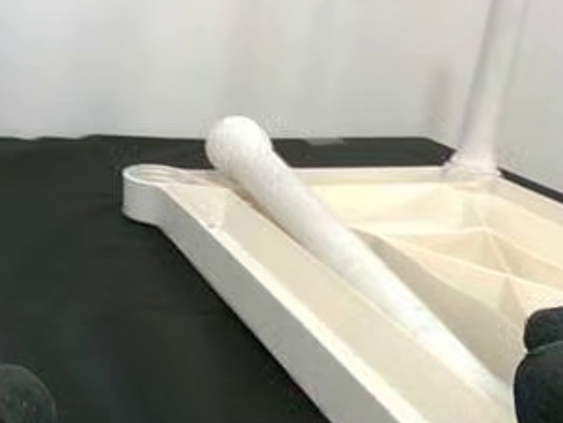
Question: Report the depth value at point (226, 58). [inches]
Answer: 34.3in

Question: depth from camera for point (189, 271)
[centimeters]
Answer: 50.5cm

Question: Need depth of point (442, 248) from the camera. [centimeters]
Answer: 58.5cm

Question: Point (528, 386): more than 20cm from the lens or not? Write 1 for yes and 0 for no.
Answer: 0

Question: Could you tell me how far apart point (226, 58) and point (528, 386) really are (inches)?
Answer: 31.6in

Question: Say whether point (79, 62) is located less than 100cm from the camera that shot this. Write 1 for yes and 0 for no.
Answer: 1

